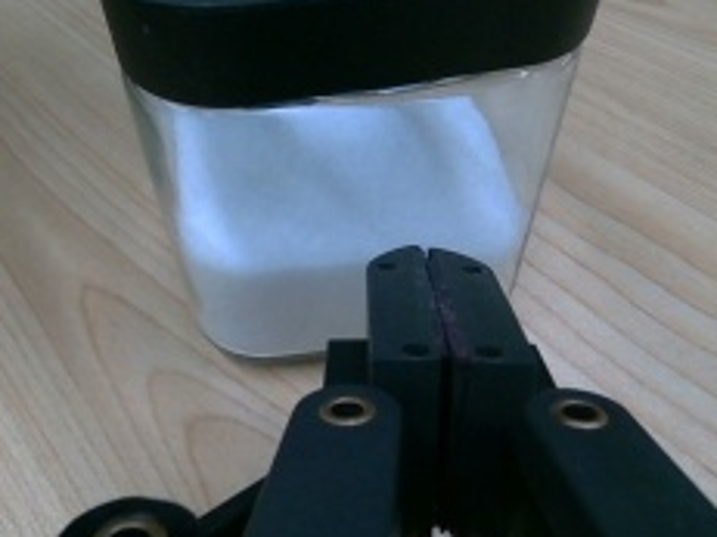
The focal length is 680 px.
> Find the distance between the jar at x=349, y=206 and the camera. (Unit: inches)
Its depth is about 4.7 in.
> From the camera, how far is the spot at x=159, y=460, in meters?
I'd say 0.128 m.
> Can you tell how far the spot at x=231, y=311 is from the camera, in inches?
That's 5.0 in.
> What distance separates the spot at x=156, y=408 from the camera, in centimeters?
Roughly 13.6 cm from the viewpoint.
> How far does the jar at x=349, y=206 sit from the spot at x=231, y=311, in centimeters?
The distance is about 3.0 cm.
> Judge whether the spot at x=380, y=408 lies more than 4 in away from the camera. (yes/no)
No.
